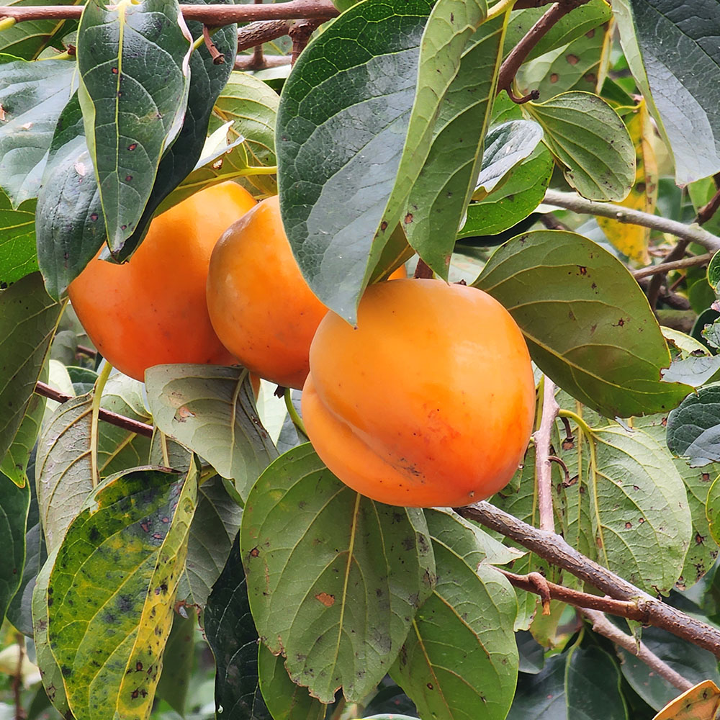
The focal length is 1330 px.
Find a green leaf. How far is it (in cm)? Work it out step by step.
Pixel: (452, 133)
Edges: (430, 267), (476, 3)
Size in the image = √((476 - 430)² + (267 - 3)²) = 268 px
Physical size ≈ 7.4 cm
Depth = focal length × physical size / size in the image = 1330 × 7.4 / 268 = 36.7 cm
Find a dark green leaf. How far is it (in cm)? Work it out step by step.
Pixel: (331, 574)
Edges: (292, 451), (368, 691)
Size in the image = √((368 - 292)² + (691 - 451)²) = 252 px
Physical size ≈ 8.9 cm
Depth = focal length × physical size / size in the image = 1330 × 8.9 / 252 = 47.0 cm
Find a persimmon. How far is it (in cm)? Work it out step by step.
Pixel: (421, 394)
Edges: (304, 385), (533, 402)
Size in the image = √((533 - 304)² + (402 - 385)²) = 230 px
Physical size ≈ 6.7 cm
Depth = focal length × physical size / size in the image = 1330 × 6.7 / 230 = 38.7 cm
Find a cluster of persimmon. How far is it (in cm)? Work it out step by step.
Pixel: (353, 380)
Edges: (97, 258), (525, 438)
Size in the image = √((525 - 97)² + (438 - 258)²) = 464 px
Physical size ≈ 14.1 cm
Depth = focal length × physical size / size in the image = 1330 × 14.1 / 464 = 40.4 cm
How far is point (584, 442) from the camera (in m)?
0.646
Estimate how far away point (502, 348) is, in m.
0.395
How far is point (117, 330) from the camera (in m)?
0.459
